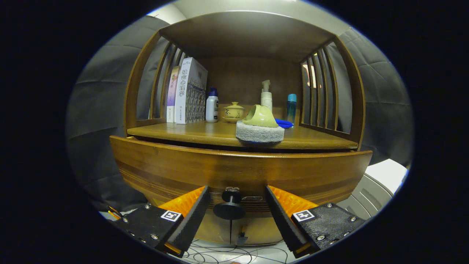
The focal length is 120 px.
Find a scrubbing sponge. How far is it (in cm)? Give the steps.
Pixel: (251, 133)
Edges: (236, 129), (283, 137)
Size in the image = √((283 - 236)² + (137 - 129)²) = 48 px
Actual size ≈ 7.1 cm
Distance from the camera = focal length · actual size / size in the image = 120 · 7.1 / 48 = 17.8 cm
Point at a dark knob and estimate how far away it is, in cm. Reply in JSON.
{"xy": [228, 210], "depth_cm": 10.6}
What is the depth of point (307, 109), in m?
0.428
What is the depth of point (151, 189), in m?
0.156
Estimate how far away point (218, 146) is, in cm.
18.5
